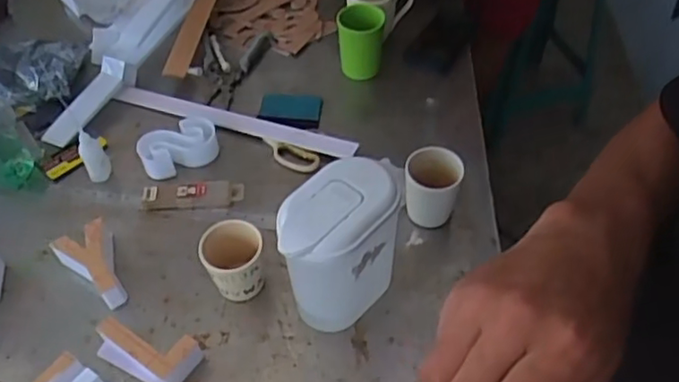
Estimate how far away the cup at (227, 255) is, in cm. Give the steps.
Edges: (231, 219), (231, 301)
Real size ≈ 10.0 cm
Size in the image = 301 - 219 = 82 px
Focal length ≈ 620 px
Distance from the camera = focal length × real size / size in the image = 620 × 10.0 / 82 = 75.6 cm
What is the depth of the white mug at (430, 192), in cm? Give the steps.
Edges: (434, 146), (434, 228)
Real size ≈ 10.7 cm
Size in the image = 228 - 146 = 82 px
Distance from the camera = focal length × real size / size in the image = 620 × 10.7 / 82 = 80.9 cm
